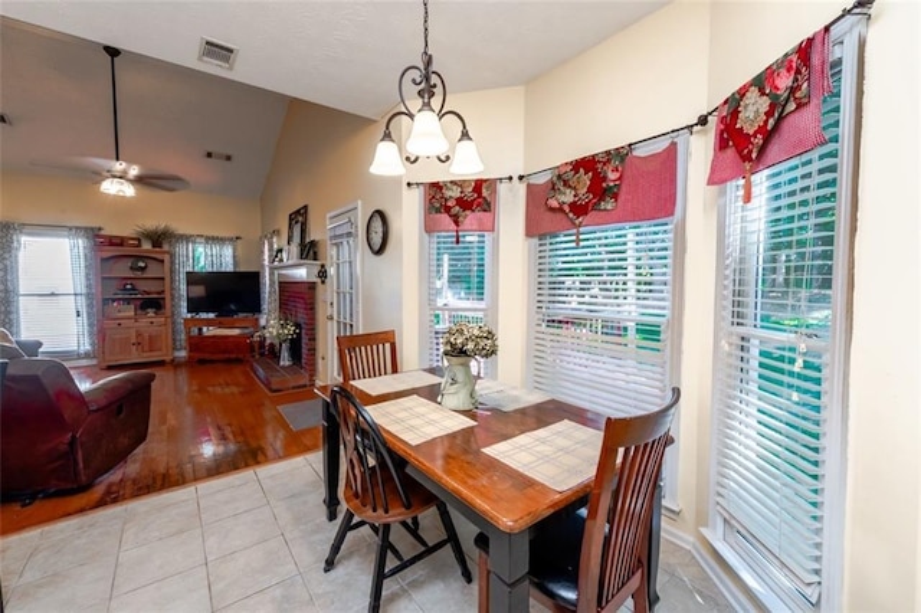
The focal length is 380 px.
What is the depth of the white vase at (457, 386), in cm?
172.9
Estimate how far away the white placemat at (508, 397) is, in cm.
188.5
